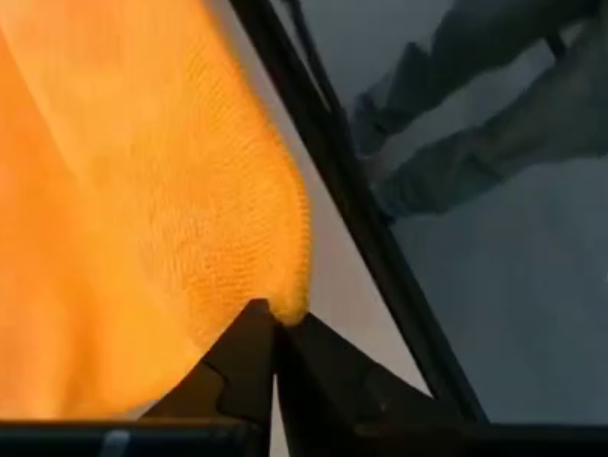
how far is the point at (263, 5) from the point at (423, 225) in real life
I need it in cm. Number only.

15.0

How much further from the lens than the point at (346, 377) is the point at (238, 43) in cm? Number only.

18.9

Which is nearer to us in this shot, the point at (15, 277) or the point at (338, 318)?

point at (15, 277)

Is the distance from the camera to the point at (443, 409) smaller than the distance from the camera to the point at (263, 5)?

yes

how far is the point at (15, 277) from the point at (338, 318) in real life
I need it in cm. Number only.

14.6

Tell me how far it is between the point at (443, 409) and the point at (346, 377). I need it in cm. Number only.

1.4

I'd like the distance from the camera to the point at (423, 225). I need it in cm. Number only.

28.2

